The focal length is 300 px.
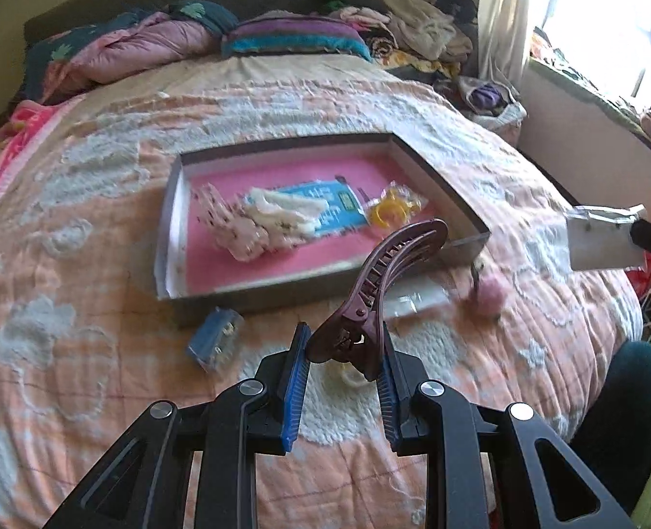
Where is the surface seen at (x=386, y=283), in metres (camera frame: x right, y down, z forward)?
(0.027, 0.008, 0.128)

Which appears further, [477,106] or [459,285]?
[477,106]

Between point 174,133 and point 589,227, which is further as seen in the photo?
point 174,133

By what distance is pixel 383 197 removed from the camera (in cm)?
32.3

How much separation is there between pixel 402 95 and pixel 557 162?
1315 mm

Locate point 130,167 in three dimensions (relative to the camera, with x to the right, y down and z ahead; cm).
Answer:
(-29.5, -14.4, 36.1)

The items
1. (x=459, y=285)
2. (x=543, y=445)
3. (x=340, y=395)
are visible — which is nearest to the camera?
(x=543, y=445)

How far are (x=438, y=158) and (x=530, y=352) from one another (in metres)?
0.330

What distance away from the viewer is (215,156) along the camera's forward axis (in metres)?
0.342

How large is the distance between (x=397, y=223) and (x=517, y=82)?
1.784 m

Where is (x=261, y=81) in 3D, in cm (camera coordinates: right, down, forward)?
(-16.0, -44.1, 61.6)

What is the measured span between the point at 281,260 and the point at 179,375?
0.133 metres

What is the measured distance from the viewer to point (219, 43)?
952 millimetres

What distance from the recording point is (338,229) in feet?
0.975

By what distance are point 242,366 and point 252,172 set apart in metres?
0.247

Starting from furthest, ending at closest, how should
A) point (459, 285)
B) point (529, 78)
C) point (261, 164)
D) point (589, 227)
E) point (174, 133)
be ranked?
point (529, 78), point (174, 133), point (261, 164), point (459, 285), point (589, 227)

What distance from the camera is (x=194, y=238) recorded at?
11.00 inches

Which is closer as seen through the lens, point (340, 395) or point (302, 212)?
point (340, 395)

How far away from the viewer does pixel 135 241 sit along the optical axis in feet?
0.881

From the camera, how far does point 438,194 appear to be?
0.329 m

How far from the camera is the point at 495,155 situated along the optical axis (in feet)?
1.552

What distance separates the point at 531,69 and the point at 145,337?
6.755 ft

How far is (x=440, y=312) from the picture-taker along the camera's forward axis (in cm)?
25.0
